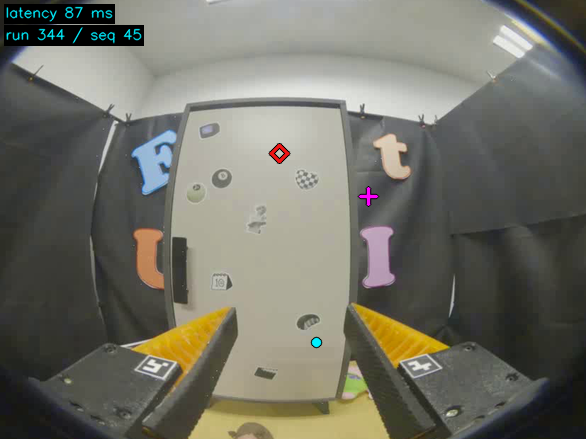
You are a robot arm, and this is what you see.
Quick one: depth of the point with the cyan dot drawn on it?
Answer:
The point with the cyan dot drawn on it sits about 42.2 centimeters away.
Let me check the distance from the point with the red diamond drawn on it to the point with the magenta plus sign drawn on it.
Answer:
Around 73.9 centimeters, point to point.
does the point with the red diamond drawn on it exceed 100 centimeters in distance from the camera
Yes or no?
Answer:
No.
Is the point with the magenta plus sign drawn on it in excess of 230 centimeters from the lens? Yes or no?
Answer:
No.
